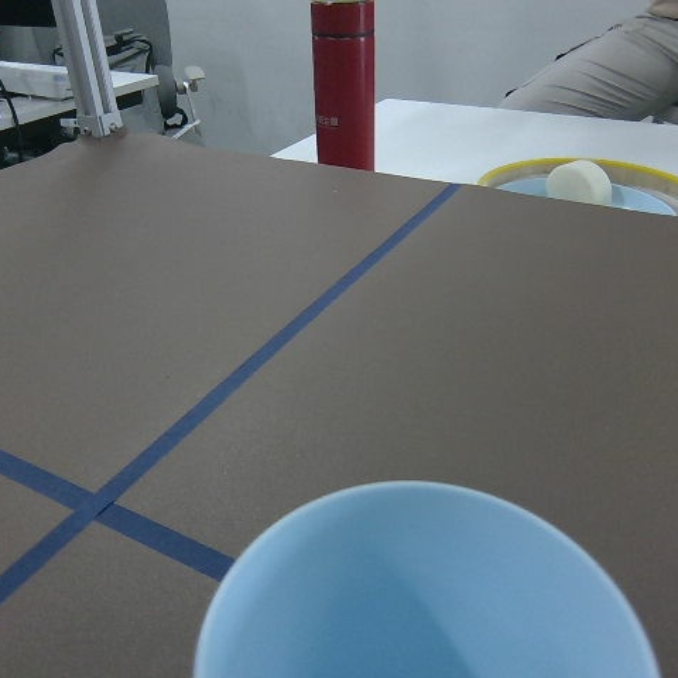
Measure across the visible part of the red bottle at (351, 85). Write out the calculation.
Physical size ≈ 6.2 cm
Edge pixels: (314, 85), (375, 85)
Size in the image = 375 − 314 = 61 px
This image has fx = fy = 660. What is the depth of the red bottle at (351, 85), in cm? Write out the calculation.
Depth = focal length × physical size / size in the image = 660 × 6.2 / 61 = 67.1 cm
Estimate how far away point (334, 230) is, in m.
0.479
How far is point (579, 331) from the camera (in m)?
0.355
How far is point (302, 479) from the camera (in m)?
0.267
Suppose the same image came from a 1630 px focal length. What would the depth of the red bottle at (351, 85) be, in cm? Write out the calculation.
Depth = focal length × physical size / size in the image = 1630 × 6.2 / 61 = 165.7 cm
